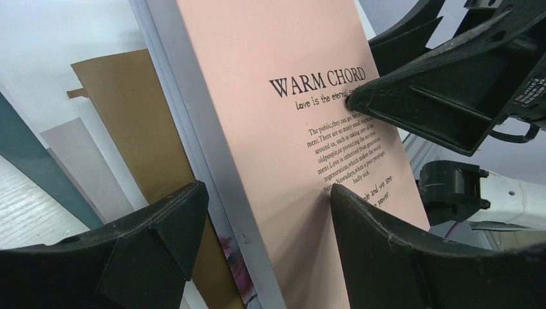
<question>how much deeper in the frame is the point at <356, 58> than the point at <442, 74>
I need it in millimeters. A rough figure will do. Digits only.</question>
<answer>32</answer>
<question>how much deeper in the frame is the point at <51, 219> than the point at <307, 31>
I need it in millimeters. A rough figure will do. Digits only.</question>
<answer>72</answer>
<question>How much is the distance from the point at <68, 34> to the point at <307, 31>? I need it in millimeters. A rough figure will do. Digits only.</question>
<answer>141</answer>
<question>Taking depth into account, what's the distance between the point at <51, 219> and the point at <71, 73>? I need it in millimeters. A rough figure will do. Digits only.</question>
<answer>143</answer>
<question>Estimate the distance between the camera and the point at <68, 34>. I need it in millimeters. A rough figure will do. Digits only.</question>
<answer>164</answer>
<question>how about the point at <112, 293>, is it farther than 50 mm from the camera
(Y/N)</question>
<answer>Y</answer>
